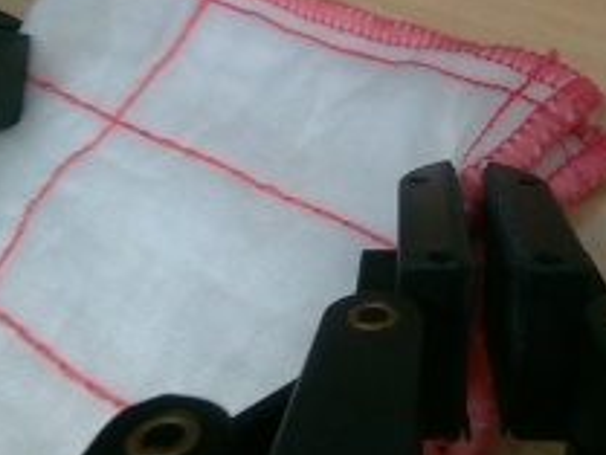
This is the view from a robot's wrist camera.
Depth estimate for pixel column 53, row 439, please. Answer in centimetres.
It's roughly 10 centimetres from the lens.
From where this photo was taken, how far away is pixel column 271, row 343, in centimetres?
I'd say 10 centimetres.
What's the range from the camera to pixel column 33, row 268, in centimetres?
Close to 12 centimetres.
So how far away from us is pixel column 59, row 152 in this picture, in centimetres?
Roughly 14 centimetres from the viewpoint.
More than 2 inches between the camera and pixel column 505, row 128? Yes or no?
Yes.
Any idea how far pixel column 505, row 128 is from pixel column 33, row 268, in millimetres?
My estimate is 87 millimetres.
